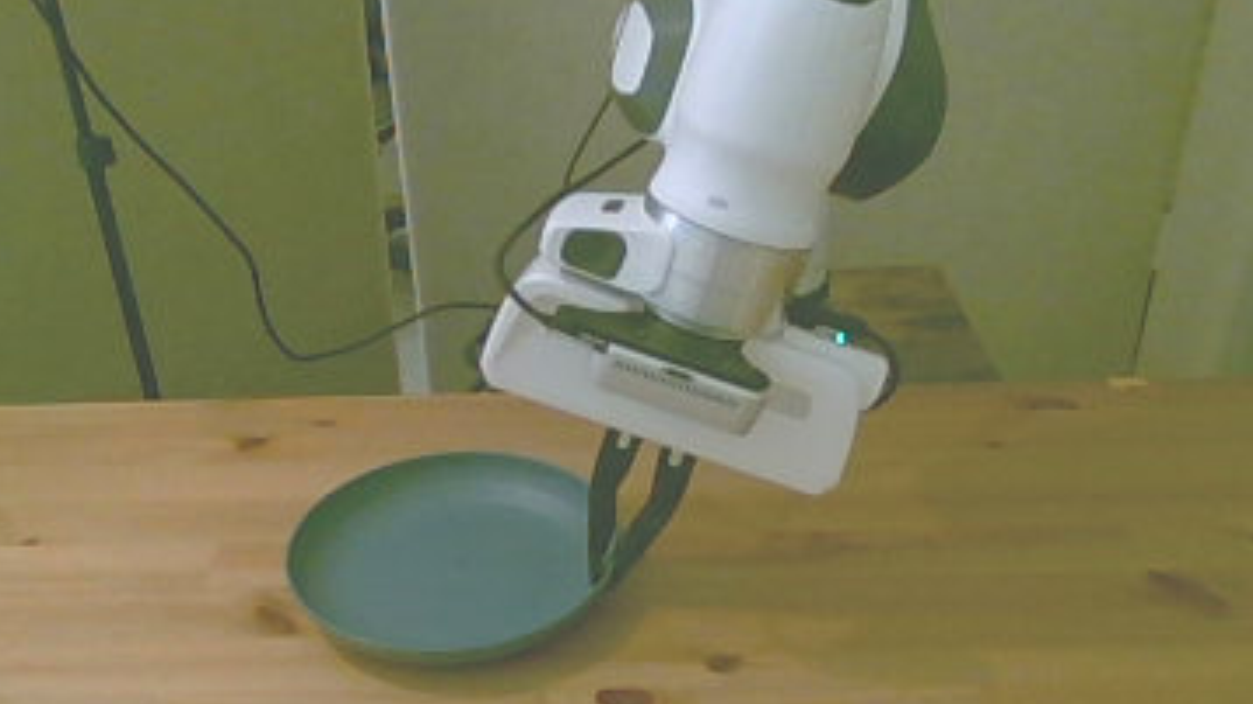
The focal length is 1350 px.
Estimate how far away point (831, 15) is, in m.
0.59
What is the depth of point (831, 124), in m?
0.62
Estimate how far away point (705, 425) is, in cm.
70.7
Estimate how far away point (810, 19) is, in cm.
59.2
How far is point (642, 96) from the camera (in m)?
0.67
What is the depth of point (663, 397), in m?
0.70
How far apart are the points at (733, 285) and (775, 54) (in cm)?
10.7
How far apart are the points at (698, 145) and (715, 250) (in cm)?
4.9
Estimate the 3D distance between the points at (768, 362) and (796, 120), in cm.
12.7
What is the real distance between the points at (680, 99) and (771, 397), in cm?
15.7
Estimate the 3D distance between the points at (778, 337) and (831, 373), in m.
0.03
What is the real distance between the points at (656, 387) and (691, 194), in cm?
10.8
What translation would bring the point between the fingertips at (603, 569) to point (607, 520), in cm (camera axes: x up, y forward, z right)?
2.9, -2.7, 0.1
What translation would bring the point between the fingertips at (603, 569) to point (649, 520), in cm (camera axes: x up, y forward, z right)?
2.9, -3.2, 2.4
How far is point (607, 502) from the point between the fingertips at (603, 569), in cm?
5.0
